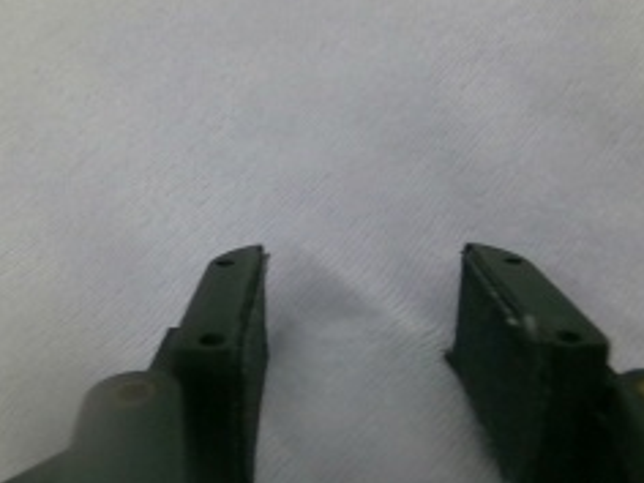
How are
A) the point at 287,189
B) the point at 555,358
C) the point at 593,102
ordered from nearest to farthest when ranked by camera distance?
the point at 555,358, the point at 287,189, the point at 593,102

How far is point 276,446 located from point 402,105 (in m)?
0.079

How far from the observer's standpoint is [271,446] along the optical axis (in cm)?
9.3

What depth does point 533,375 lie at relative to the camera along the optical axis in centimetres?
6.9

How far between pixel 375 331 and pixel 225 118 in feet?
0.225

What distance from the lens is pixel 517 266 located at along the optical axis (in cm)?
8.8

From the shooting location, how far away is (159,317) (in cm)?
10.9

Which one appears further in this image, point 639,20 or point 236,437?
point 639,20

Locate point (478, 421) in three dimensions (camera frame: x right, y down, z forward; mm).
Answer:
(24, 27, 90)

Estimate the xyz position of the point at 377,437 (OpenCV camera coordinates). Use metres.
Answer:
(0.009, 0.030, 0.091)

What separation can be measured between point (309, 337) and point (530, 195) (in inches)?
1.90

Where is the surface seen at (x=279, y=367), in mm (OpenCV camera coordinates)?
(-7, 21, 99)

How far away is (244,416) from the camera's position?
0.237ft

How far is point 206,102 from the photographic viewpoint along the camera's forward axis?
146 mm

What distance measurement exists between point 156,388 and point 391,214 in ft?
0.193

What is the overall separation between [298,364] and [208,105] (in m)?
0.075

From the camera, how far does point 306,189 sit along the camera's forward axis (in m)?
0.120

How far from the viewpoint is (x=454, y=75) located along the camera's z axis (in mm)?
142

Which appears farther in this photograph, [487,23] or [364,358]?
[487,23]

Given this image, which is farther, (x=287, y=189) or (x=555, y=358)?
(x=287, y=189)

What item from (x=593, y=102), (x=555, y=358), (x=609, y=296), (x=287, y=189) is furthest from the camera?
(x=593, y=102)

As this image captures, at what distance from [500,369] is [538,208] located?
1.58 inches

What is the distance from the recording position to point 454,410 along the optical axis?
0.299 feet
